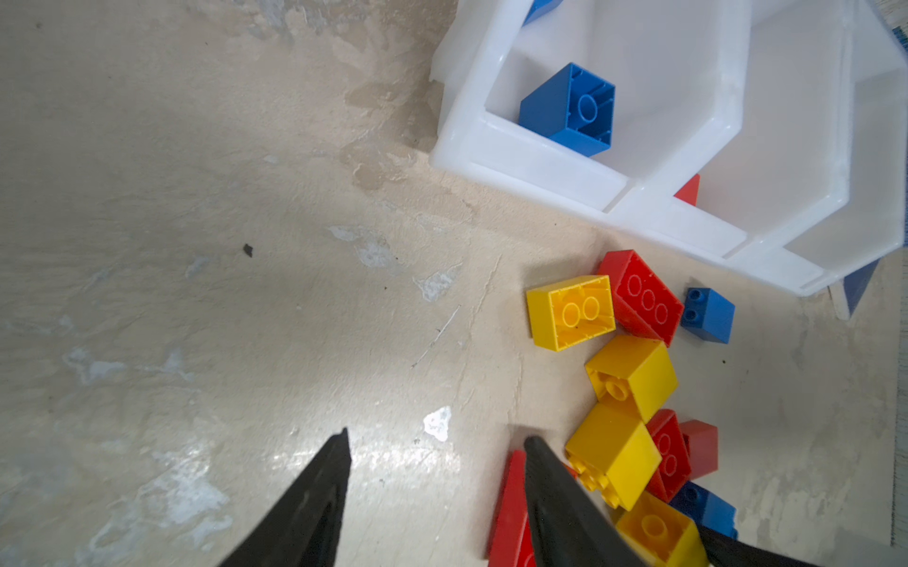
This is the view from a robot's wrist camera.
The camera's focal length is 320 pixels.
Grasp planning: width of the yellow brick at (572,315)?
0.035 metres

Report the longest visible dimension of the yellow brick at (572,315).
0.053 metres

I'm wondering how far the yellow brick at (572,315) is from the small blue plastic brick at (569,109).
0.105 metres

